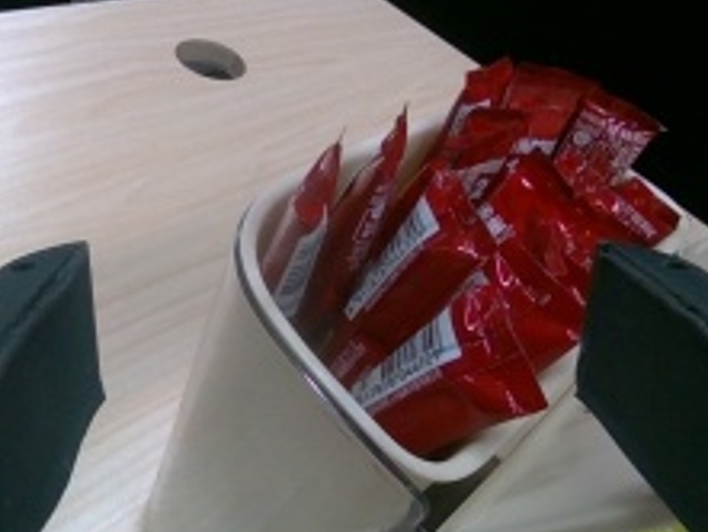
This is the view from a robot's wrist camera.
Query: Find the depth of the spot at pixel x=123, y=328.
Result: 283 mm
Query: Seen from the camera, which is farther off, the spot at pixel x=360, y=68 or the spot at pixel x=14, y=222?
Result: The spot at pixel x=360, y=68
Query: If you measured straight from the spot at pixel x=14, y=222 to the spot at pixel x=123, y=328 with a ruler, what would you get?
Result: 73 mm
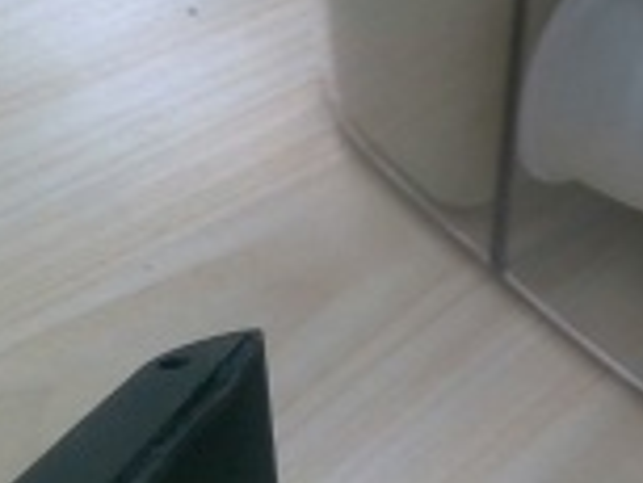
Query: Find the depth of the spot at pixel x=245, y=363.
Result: 91 mm
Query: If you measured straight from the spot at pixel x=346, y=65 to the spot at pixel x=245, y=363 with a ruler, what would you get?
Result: 106 mm
